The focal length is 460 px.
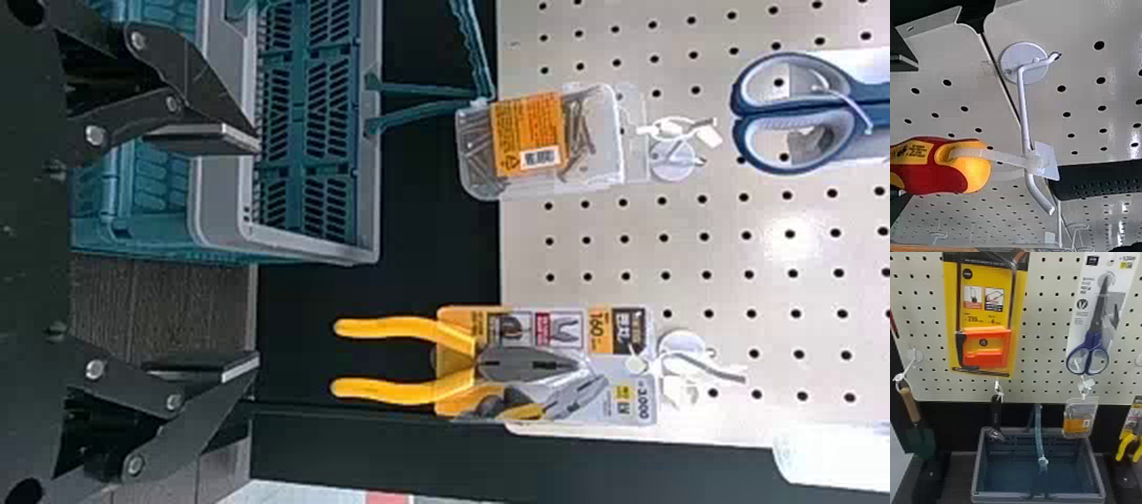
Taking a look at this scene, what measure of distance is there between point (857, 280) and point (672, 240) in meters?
0.148

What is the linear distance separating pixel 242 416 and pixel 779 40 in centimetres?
65.0

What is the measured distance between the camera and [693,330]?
1.312 feet

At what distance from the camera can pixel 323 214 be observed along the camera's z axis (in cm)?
45.3

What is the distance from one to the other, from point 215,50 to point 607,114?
253 mm

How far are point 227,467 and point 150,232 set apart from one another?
0.334 meters

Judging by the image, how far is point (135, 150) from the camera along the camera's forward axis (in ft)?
0.921

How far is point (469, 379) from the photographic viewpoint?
0.318 m

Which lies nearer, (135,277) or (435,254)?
(135,277)

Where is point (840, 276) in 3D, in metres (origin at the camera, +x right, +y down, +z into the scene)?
(0.332, 0.023, 0.386)

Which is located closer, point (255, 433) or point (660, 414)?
point (660, 414)

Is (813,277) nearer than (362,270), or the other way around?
(813,277)

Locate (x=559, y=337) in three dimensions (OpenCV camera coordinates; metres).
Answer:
(0.076, 0.062, 0.322)

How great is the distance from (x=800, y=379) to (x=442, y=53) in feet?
1.476

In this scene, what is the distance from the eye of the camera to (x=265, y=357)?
1.685 ft

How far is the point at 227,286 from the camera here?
48.4 cm

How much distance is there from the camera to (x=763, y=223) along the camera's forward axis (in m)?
0.400

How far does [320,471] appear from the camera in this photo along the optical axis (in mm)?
491

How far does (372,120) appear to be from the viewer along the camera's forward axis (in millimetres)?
436

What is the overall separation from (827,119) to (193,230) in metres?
0.371

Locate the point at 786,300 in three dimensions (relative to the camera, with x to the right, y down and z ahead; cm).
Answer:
(28.7, 4.4, 38.9)
